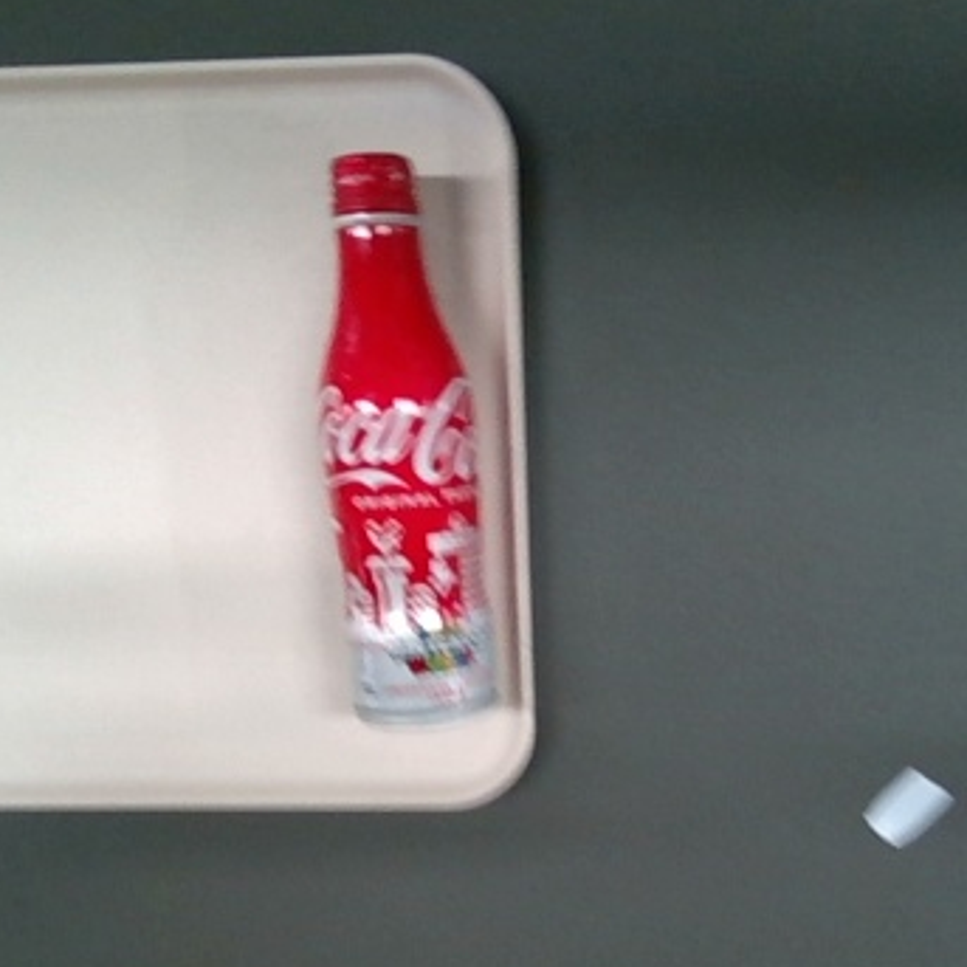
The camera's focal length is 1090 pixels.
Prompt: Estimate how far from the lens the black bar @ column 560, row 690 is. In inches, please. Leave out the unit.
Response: Not in frame

Prompt: Locate the tray with one point.
Response: column 1, row 446

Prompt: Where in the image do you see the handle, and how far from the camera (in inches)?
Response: Handle not visible

Prompt: Tell me if the bottle is wider than 4 in. True or false?
Response: False

Prompt: Locate a small white scrap with one point.
Response: column 906, row 810

